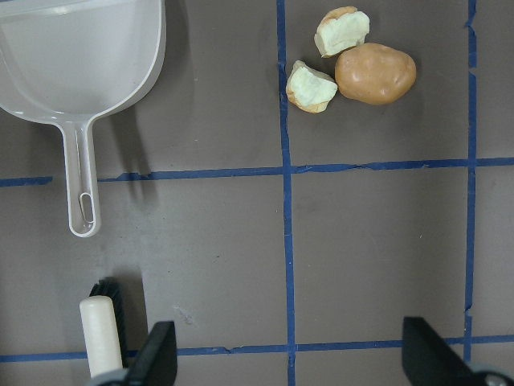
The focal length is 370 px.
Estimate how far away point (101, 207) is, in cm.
48.5
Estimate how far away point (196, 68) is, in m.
0.467
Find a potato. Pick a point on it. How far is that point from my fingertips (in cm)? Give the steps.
Where the fingertips would meet: pixel (286, 327), depth ≈ 16.0 cm
Potato: pixel (375, 74), depth ≈ 42.8 cm
Forward = object depth - fingertip depth = 42.8 - 16.0 = 26.8 cm
Right of the fingertips ≈ 12.2 cm
Down from the fingertips ≈ -19.4 cm
Distance = sqrt(forward^2 + right^2 + down^2) = sqrt(26.8^2 + 12.2^2 + (-19.4)^2) = 35.3 cm
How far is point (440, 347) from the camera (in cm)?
11.9
